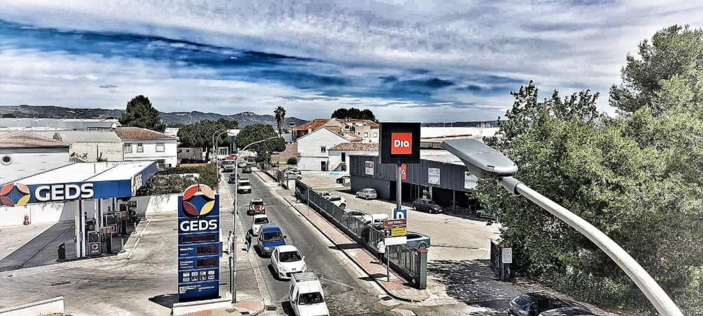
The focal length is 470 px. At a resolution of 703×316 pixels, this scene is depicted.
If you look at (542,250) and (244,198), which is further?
(244,198)

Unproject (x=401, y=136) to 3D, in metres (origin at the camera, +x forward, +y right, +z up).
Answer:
(29.25, 3.14, 1.32)

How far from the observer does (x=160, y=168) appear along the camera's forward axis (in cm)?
6588

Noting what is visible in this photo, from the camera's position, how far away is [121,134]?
238ft

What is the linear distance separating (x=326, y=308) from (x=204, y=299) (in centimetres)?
593

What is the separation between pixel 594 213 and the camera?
1609 cm

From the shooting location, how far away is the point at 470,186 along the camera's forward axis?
144 feet

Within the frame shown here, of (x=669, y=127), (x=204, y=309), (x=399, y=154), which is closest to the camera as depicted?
(x=669, y=127)

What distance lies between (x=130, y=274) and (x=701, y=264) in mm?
25324

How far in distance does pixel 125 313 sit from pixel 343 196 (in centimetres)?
4073

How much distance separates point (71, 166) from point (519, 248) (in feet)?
108

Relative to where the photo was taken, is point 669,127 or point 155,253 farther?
point 155,253

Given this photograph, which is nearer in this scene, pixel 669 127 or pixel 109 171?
pixel 669 127

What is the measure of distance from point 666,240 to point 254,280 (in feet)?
60.2

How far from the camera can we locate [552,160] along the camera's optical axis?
60.6ft

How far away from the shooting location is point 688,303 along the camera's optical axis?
13188 millimetres

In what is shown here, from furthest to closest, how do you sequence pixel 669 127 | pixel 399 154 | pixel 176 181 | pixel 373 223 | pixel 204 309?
pixel 176 181
pixel 373 223
pixel 399 154
pixel 204 309
pixel 669 127

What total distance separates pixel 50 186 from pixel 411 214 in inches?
1212

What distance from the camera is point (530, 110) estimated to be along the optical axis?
25.7m

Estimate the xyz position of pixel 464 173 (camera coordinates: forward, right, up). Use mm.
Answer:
(44469, 10677, -1428)

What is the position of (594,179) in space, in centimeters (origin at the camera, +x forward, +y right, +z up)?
(1595, 825, -72)

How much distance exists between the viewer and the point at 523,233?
19938 mm

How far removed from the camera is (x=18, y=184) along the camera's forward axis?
24031mm
